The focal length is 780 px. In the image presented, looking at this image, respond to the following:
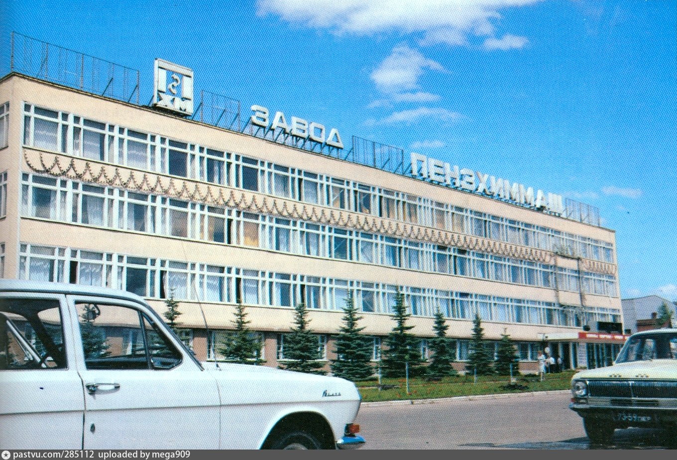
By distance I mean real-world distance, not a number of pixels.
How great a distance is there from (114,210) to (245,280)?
830cm

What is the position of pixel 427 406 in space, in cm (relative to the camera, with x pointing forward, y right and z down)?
(2552, 292, 575)

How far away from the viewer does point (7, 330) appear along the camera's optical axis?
210 inches

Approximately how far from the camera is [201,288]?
38.1 meters

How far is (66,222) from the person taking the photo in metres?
33.2

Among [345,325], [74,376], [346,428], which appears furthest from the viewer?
[345,325]

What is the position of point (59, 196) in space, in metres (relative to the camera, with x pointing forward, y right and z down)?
(33.28, -11.86, -1.44)

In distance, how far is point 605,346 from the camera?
69312 mm

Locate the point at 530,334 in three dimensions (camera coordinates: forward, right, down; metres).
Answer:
(61.91, 15.19, 8.28)

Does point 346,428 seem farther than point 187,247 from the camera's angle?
No

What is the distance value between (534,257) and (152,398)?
199 feet

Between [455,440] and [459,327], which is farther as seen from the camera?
[459,327]

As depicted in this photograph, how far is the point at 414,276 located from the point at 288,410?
4578 cm

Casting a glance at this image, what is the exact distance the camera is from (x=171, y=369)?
607 centimetres

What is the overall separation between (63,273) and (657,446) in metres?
27.0

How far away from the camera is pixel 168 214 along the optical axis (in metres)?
37.6

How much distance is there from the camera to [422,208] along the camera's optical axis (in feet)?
177

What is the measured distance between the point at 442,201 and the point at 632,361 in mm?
43305

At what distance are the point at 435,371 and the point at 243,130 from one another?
18.2 meters

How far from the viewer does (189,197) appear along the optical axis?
38.7 metres

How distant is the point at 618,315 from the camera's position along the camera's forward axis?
72875 millimetres

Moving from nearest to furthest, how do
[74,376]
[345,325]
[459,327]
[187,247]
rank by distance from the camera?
[74,376]
[187,247]
[345,325]
[459,327]

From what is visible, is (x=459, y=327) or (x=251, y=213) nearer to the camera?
(x=251, y=213)
